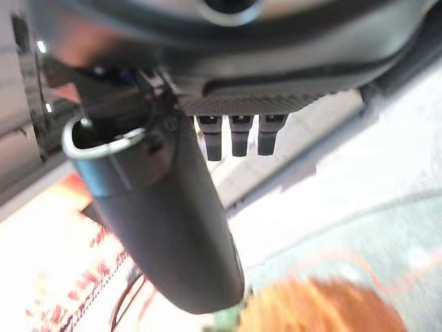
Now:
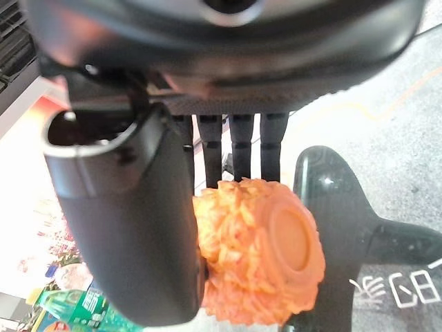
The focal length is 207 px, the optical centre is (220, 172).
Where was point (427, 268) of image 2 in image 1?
out of view
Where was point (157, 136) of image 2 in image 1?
moved
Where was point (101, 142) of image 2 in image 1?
moved
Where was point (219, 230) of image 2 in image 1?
out of view
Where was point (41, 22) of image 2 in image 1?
on the gripper
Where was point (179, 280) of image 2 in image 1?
on the gripper
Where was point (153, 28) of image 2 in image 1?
on the gripper
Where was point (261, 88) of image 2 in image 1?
on the gripper
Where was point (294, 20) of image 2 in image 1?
on the gripper
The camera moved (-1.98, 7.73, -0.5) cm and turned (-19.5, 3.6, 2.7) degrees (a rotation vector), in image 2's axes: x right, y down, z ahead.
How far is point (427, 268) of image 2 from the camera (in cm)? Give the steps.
Same point in image 1: out of view, so can't triangulate
Estimated depth ≈ 14.1 cm
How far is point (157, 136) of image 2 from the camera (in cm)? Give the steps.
Same point in image 1: it moved, so can't triangulate
Estimated depth ≈ 5.1 cm
